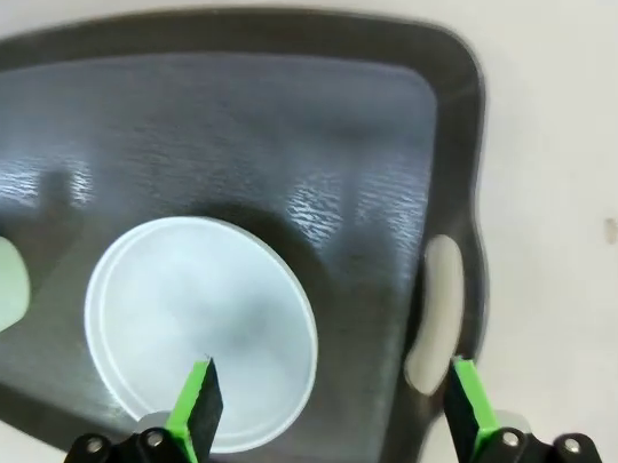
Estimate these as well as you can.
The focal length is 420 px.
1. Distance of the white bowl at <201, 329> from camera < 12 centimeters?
no
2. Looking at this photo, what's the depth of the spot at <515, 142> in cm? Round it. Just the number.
20
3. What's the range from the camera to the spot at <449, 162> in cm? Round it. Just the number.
20
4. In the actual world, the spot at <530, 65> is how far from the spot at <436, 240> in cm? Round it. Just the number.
11
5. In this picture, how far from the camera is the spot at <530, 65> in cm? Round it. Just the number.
20
